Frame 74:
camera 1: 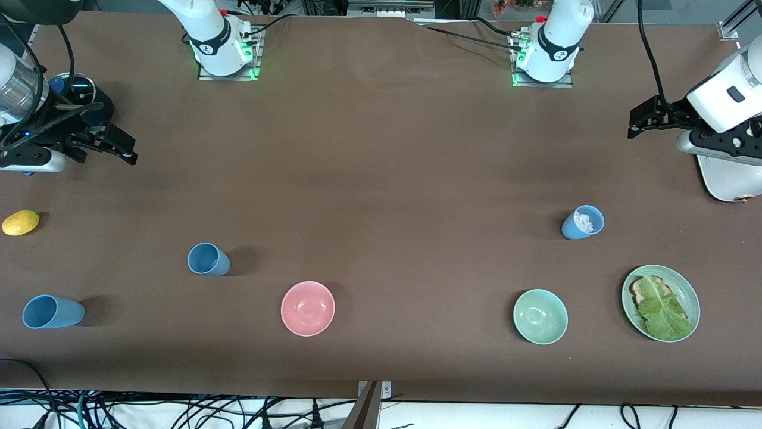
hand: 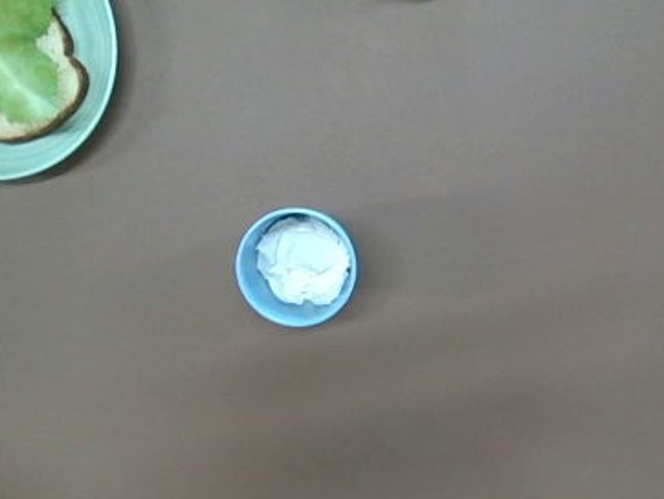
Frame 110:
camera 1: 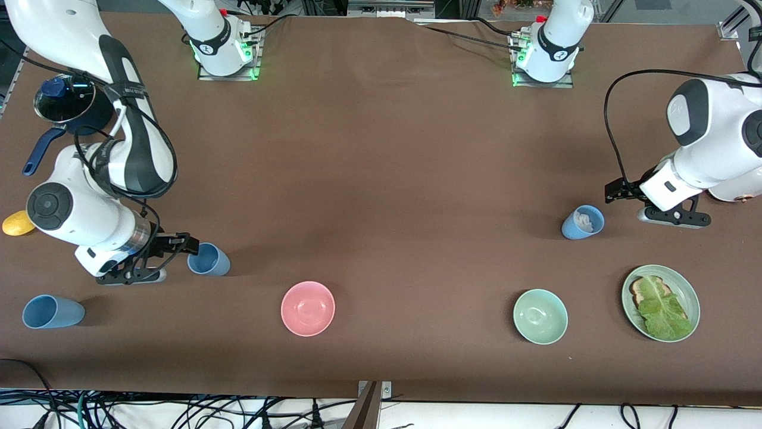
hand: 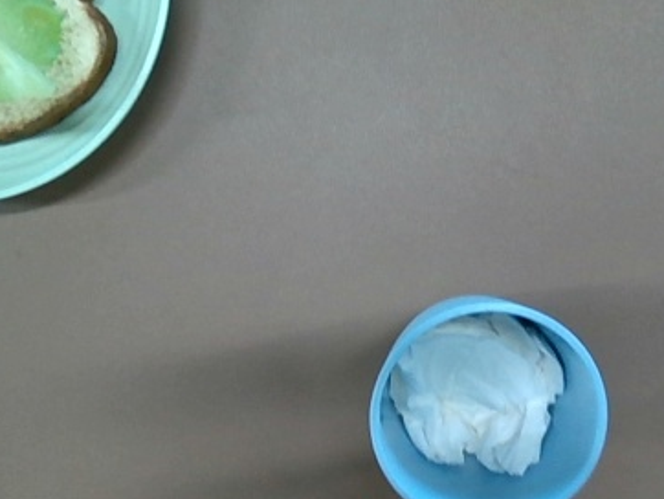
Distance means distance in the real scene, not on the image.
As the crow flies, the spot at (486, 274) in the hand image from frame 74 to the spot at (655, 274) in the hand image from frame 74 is 0.14 m.
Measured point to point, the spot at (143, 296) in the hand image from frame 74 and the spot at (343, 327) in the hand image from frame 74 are 0.16 m apart.
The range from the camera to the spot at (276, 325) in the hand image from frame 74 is 0.58 m.
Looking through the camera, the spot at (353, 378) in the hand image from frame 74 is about 0.59 m away.
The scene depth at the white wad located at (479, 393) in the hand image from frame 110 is 0.28 m.
